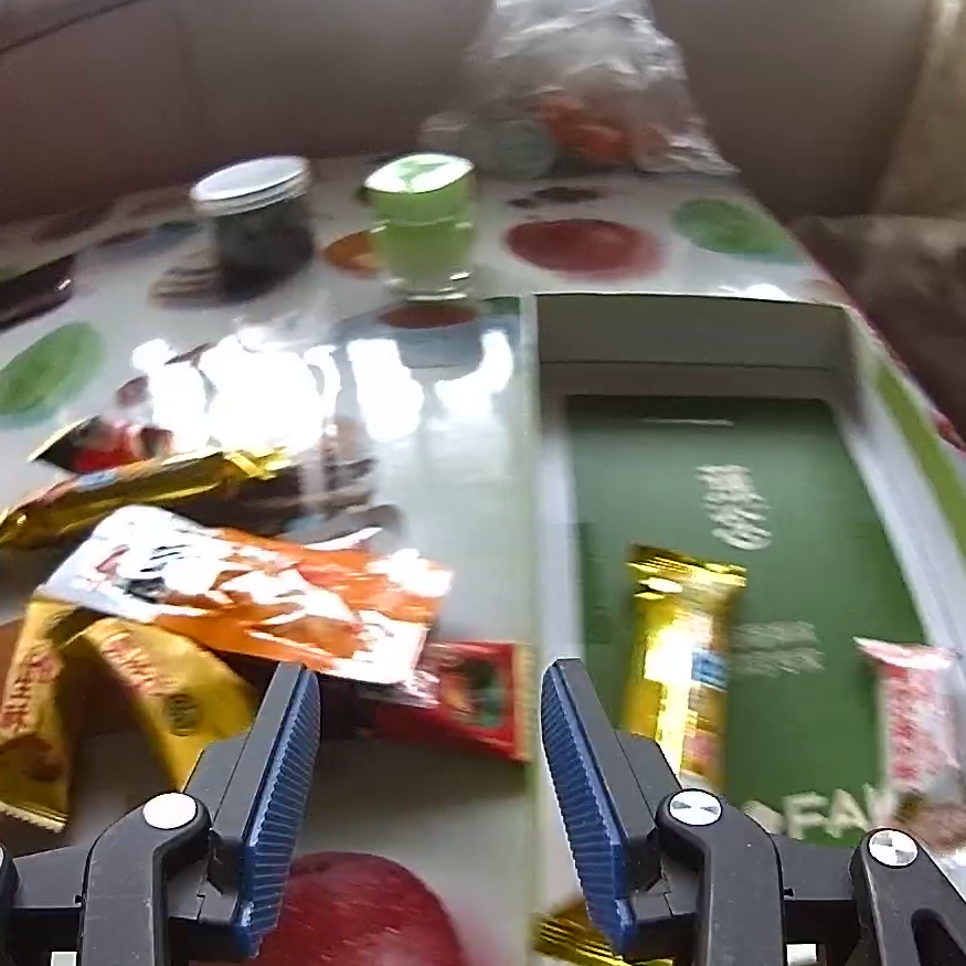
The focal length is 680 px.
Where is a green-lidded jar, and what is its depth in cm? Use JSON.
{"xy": [423, 197], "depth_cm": 31.3}
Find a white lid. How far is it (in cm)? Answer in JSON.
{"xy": [239, 187], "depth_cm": 35.7}
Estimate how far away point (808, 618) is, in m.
0.187
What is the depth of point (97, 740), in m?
0.188
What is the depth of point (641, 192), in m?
0.435
